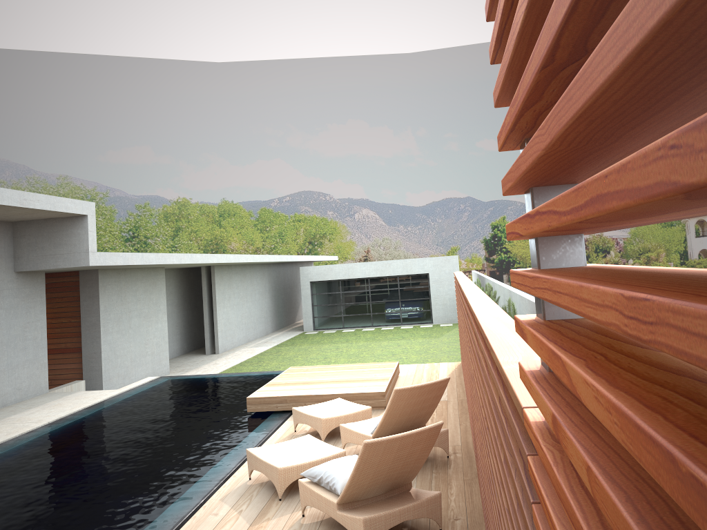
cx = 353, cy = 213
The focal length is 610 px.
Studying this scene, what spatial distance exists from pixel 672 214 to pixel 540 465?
2.26 feet

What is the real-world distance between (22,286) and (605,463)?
12568 mm

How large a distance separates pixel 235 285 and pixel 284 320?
22.1 feet

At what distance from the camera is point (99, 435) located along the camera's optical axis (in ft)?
26.8

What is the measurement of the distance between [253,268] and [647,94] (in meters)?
24.9

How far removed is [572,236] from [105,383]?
47.7 ft

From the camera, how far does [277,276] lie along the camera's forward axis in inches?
1114

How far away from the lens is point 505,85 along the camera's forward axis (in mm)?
1026

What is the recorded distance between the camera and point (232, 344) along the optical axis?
859 inches

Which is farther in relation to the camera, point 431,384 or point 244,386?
point 244,386

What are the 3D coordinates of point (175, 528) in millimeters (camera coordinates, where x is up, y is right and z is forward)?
(-2569, -1449, 4972)

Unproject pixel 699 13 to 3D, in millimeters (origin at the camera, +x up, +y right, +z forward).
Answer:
(97, 168, 296)

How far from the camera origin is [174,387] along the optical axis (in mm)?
11395

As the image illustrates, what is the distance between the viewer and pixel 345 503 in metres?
4.54

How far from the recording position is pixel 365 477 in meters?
4.38

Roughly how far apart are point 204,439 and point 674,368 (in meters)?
7.82

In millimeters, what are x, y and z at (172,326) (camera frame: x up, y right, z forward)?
(-3811, -6090, 20579)

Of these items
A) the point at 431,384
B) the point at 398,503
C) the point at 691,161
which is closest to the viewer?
the point at 691,161

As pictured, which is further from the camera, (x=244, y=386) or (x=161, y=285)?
(x=161, y=285)

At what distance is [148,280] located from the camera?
635 inches

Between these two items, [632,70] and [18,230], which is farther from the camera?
[18,230]

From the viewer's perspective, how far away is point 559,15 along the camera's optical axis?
1.75 ft

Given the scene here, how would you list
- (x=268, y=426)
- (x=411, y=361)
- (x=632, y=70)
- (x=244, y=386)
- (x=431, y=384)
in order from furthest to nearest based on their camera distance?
(x=411, y=361), (x=244, y=386), (x=268, y=426), (x=431, y=384), (x=632, y=70)
